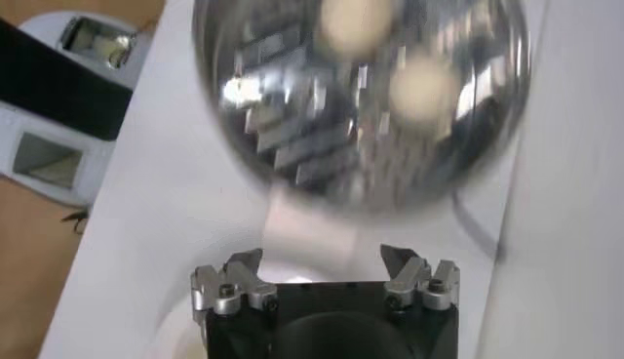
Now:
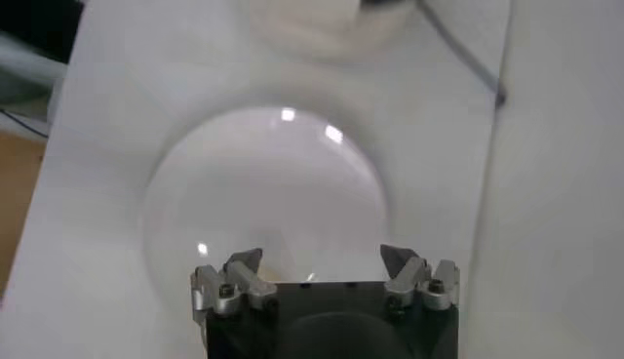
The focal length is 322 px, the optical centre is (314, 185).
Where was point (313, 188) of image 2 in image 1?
hidden
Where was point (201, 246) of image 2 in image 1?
out of view
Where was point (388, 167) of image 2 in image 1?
hidden
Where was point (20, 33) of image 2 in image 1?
[59, 116]
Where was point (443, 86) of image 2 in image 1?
[443, 241]
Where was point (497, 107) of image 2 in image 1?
[497, 262]
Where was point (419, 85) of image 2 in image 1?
[419, 240]
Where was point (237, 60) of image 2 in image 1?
[245, 213]
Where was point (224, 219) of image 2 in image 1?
out of view
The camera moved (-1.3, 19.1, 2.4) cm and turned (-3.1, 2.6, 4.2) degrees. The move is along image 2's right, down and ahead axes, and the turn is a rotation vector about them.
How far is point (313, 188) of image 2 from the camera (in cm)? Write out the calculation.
Same point in image 1: hidden, so can't triangulate
Estimated depth ≈ 43.2 cm
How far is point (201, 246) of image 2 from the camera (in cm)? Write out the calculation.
Same point in image 1: out of view, so can't triangulate
Estimated depth ≈ 40.8 cm
